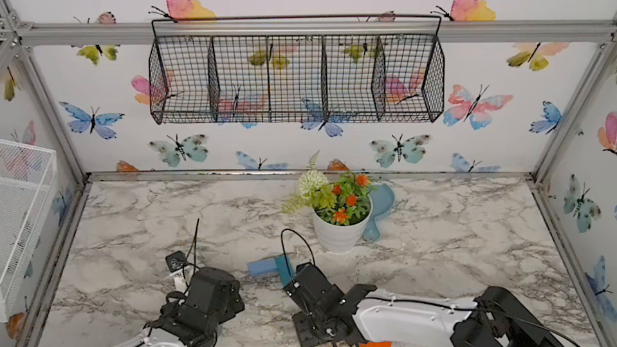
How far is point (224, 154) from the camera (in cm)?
123.7
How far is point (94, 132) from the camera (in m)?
1.170
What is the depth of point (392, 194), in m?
1.190
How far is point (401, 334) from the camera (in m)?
0.623
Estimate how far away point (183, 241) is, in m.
1.112
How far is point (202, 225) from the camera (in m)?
1.139
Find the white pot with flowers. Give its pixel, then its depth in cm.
(342, 205), 98.9 cm
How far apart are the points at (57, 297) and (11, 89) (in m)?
0.438
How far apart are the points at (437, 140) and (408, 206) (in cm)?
18.2
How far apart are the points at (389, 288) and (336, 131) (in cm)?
40.5
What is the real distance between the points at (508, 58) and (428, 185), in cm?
34.1
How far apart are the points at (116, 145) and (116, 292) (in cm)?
38.8
